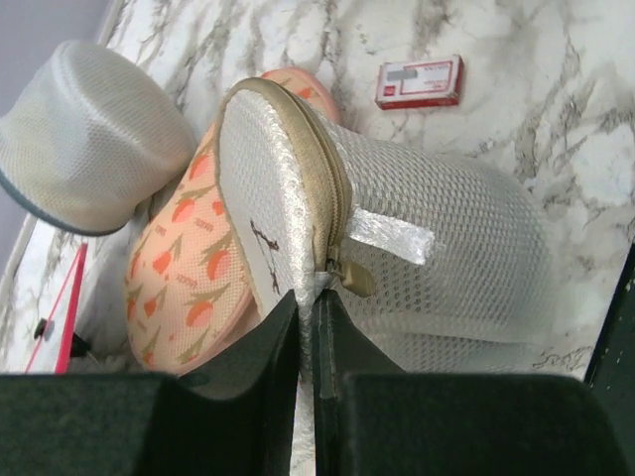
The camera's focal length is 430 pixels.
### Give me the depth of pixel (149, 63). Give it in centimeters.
58.9

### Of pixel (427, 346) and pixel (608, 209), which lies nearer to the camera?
pixel (427, 346)

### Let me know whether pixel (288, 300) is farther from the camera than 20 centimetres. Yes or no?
No

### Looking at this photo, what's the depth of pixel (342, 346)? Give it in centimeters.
9.0

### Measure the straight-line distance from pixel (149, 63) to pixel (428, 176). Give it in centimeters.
52.6

